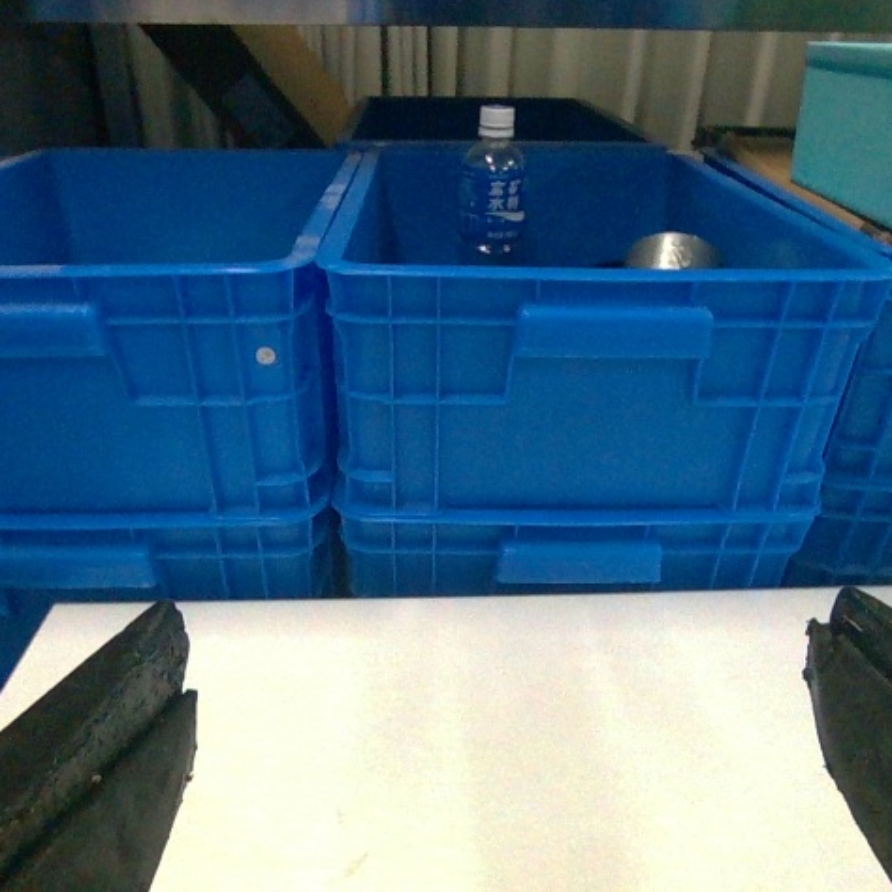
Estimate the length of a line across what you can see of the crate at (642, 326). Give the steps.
Actual span ≈ 29.6 cm
Endpoints: (336, 329), (870, 325)
Apparent span = √((870 − 336)² + (329 − 325)²) = 534 px
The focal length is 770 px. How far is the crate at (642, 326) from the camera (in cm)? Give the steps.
Depth = focal length × actual span ÷ apparent span = 770 × 29.6 ÷ 534 = 42.7 cm
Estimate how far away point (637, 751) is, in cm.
39.3
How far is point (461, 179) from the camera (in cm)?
70.2
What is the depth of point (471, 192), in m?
0.693
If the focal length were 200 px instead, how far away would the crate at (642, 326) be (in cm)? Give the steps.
Depth = focal length × actual span ÷ apparent span = 200 × 29.6 ÷ 534 = 11.1 cm
